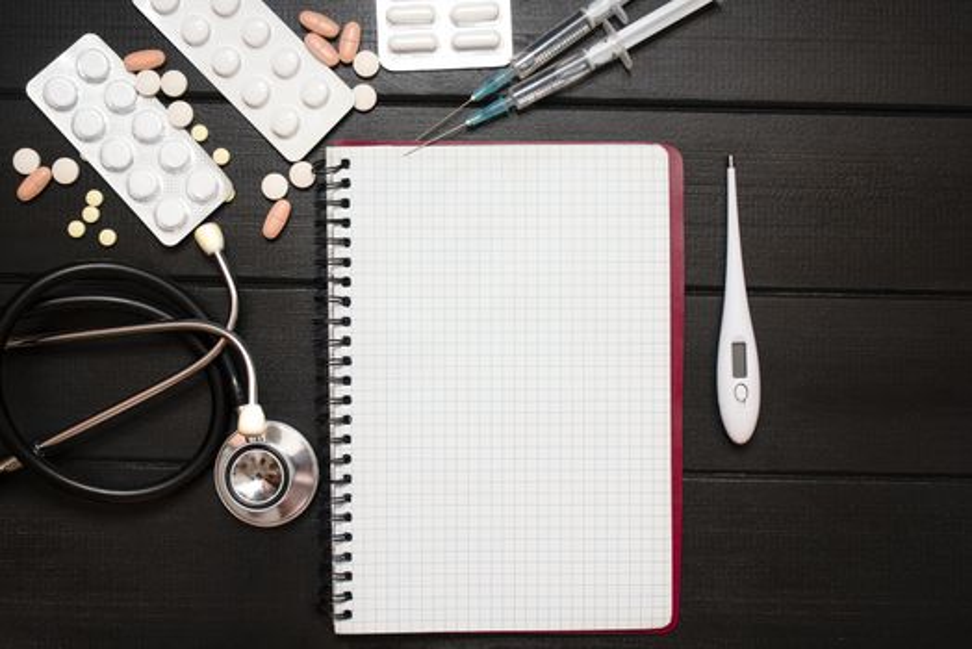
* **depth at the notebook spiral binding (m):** 0.575
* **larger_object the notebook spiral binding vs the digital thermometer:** notebook spiral binding
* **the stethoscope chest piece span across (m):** 0.045
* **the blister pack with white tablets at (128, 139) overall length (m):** 0.095
